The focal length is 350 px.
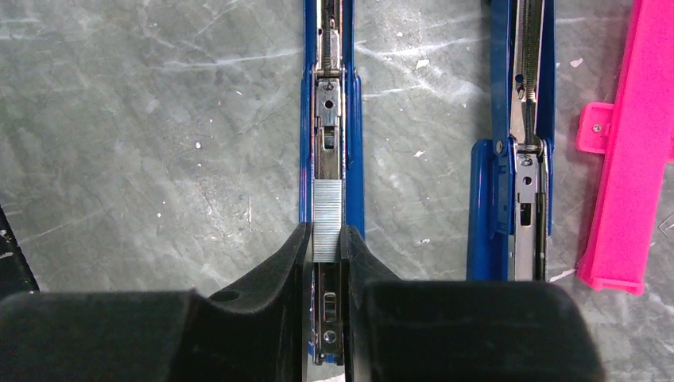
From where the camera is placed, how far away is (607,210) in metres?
0.169

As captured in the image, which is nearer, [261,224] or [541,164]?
[541,164]

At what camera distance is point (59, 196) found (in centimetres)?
19.2

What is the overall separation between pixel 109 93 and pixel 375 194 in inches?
6.25

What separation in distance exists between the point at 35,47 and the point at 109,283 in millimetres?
139

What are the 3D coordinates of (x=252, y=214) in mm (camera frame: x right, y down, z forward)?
(-50, 14, 189)

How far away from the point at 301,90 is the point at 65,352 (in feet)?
0.549

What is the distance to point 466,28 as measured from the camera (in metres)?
0.185

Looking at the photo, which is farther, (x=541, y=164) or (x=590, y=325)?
(x=590, y=325)

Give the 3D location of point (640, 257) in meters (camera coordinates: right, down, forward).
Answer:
(0.147, 0.034, 0.169)

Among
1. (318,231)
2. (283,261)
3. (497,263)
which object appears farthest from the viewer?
(497,263)

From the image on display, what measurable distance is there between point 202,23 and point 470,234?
18.6 cm

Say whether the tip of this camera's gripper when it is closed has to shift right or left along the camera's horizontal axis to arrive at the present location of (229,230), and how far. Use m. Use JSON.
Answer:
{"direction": "left", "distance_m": 0.057}

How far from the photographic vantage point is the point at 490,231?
17.3 cm

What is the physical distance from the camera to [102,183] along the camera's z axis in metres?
0.191

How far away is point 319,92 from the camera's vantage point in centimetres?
16.4

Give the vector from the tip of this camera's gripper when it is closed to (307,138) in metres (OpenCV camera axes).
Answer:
(-0.013, -0.045, 0.030)

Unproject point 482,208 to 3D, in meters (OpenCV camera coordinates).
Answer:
(0.071, 0.010, 0.177)

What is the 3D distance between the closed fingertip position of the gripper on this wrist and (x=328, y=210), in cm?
1.0

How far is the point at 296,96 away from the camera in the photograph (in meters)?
0.188

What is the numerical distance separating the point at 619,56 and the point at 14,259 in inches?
13.83

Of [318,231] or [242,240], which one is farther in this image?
[242,240]

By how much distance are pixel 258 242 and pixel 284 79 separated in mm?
90

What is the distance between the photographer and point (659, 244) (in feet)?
0.600

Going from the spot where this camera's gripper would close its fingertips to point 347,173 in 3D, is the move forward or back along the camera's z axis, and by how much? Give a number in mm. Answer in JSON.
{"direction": "forward", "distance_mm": 29}

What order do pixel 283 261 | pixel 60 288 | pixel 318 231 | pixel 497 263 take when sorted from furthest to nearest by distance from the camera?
pixel 60 288 → pixel 497 263 → pixel 318 231 → pixel 283 261

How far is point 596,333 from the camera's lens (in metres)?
0.184
